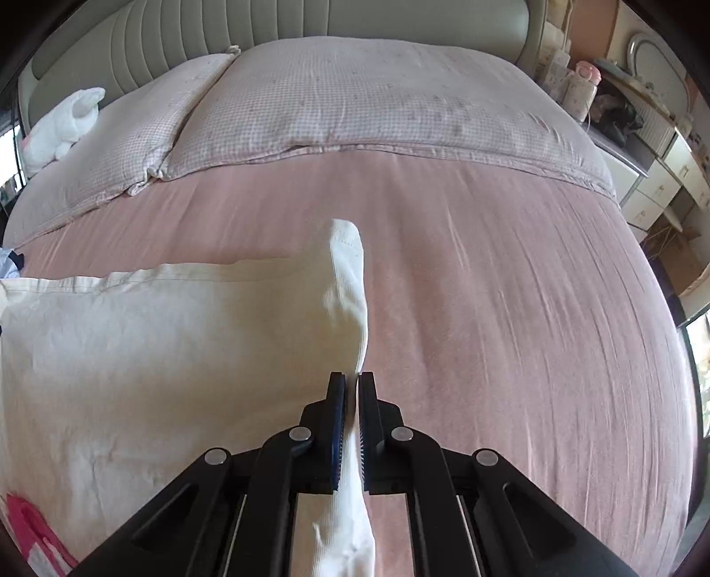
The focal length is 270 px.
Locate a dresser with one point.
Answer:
(642, 147)

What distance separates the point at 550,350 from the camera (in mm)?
121

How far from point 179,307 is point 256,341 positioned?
0.054 m

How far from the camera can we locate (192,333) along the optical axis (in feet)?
0.401

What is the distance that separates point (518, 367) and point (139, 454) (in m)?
0.200

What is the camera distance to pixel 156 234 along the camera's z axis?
0.161 meters

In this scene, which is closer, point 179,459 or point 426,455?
point 426,455

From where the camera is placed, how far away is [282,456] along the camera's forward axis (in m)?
0.061

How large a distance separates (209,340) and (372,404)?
8.5 centimetres

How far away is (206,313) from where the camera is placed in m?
0.127

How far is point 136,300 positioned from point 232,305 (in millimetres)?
75

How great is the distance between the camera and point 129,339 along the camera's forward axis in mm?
121

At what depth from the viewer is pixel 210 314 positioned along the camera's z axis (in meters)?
0.126

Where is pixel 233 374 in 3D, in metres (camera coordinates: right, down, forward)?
(-0.055, 0.030, 0.113)

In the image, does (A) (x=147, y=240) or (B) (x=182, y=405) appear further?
(A) (x=147, y=240)

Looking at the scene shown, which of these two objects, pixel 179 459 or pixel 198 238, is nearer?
pixel 179 459

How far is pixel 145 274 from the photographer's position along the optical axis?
0.141 m

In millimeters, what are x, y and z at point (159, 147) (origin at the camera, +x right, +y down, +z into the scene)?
(-222, -182, 213)
